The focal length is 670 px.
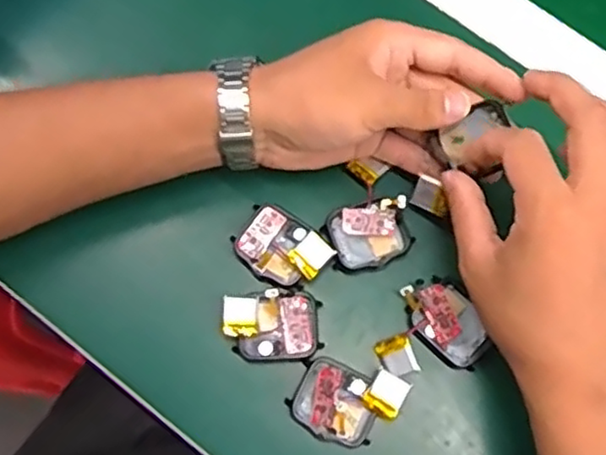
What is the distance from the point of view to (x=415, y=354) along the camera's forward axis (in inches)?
14.29

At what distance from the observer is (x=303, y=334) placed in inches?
14.30

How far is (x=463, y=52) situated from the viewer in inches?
13.29

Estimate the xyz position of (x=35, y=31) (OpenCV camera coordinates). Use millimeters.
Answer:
(-174, -127, 440)

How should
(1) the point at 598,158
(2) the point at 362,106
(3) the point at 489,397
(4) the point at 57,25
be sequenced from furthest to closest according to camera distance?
(4) the point at 57,25 > (3) the point at 489,397 > (2) the point at 362,106 > (1) the point at 598,158

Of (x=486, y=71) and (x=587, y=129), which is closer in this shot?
(x=587, y=129)

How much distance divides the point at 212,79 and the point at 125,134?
5.1 cm

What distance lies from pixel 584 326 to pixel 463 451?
0.109m

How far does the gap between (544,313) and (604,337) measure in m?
0.030

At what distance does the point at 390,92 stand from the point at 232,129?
0.081m

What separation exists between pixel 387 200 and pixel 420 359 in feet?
0.297

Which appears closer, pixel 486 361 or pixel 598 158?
pixel 598 158

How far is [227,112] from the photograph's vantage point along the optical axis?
0.332m

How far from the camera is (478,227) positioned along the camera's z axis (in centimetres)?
32.9

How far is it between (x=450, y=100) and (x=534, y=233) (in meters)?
0.092

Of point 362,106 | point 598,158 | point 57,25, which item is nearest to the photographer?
point 598,158

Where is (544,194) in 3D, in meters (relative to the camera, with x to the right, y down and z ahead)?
(0.106, -0.015, 0.288)

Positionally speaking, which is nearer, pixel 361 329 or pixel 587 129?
pixel 587 129

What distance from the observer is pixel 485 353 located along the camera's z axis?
14.30 inches

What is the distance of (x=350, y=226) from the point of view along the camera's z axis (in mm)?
378

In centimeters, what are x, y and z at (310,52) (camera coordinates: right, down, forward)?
(0.4, -8.9, 33.8)

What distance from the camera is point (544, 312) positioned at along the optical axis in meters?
0.290

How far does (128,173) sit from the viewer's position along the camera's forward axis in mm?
351
